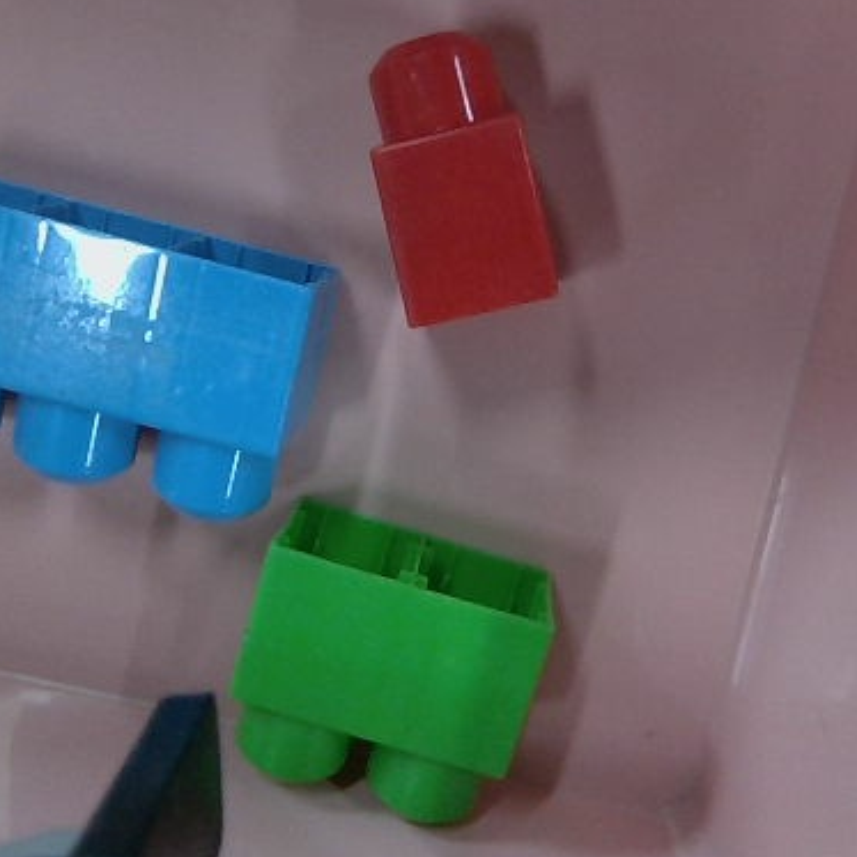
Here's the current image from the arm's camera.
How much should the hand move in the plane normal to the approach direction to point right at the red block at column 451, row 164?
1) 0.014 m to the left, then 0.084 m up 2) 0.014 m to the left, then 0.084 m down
1)
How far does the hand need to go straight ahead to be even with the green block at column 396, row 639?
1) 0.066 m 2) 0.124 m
1)
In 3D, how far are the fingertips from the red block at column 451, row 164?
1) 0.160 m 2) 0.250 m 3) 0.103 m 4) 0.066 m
3)
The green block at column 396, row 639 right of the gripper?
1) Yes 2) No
2)
